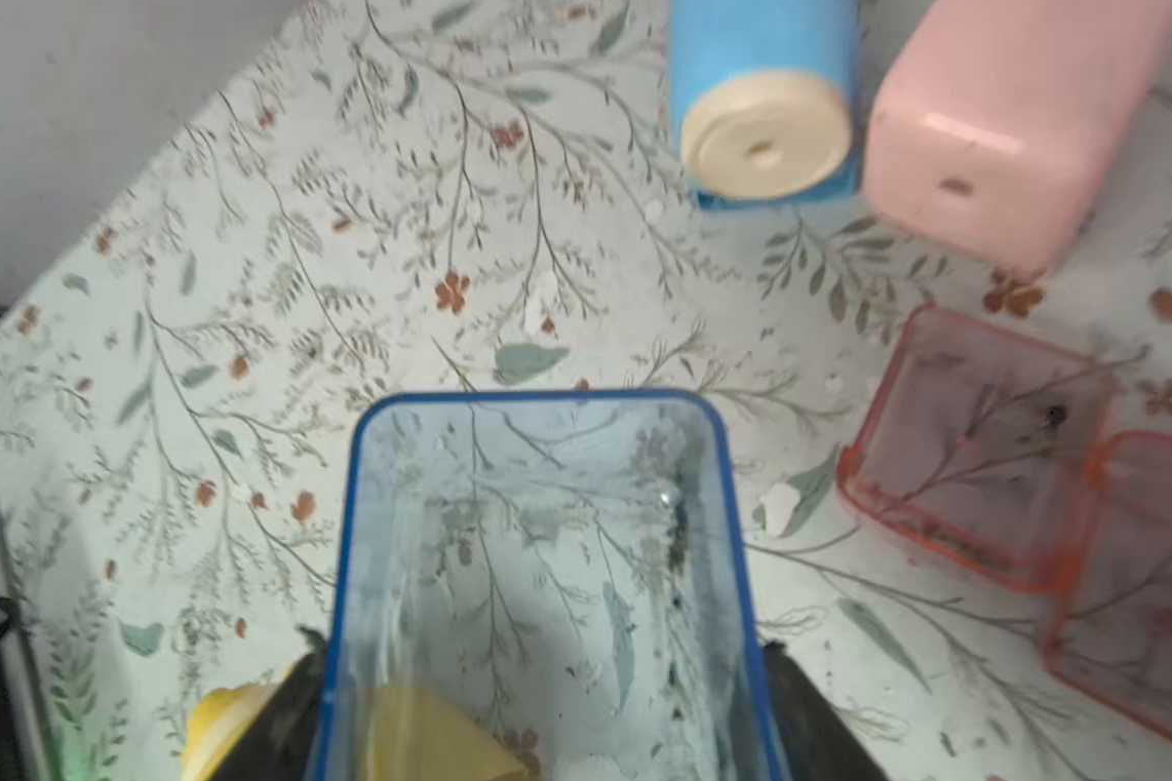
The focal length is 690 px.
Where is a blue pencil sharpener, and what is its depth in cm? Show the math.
Position in the image: (763, 53)
Edge pixels: (668, 57), (858, 57)
Apparent size = 858 − 668 = 190 px
Real size ≈ 5.3 cm
Depth = focal length × real size ÷ apparent size = 690 × 5.3 ÷ 190 = 19.2 cm
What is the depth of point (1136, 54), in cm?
15.7
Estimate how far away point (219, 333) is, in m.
0.35
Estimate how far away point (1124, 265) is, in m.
0.21
